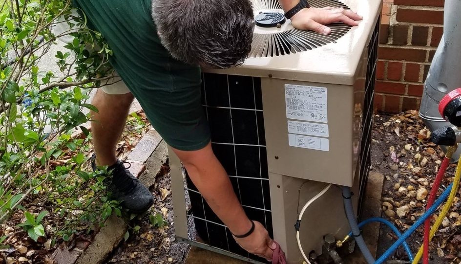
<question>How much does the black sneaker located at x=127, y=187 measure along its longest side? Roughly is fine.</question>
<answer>0.3 m.</answer>
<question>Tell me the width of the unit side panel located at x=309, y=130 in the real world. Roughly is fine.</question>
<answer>0.3 m.</answer>
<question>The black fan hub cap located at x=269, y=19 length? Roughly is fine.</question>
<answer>0.1 m.</answer>
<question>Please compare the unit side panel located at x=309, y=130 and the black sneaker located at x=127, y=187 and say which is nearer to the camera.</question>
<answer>The unit side panel.</answer>
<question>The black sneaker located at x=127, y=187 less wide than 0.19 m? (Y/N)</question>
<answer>Y.</answer>
